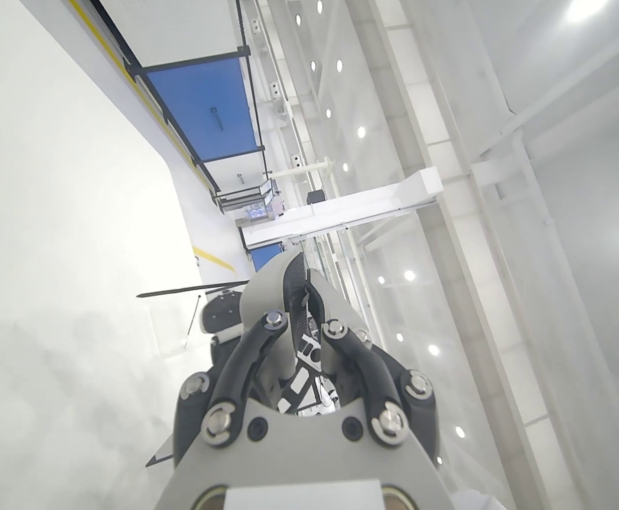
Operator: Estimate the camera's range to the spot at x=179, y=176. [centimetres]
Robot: Estimated at 232.2 cm.
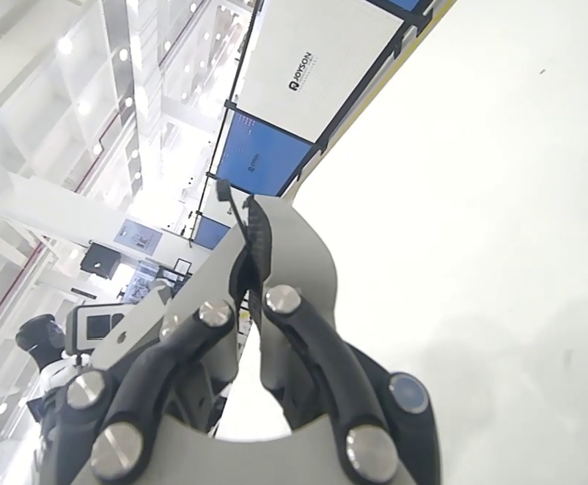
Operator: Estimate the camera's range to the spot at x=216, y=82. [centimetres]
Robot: Estimated at 698.1 cm.
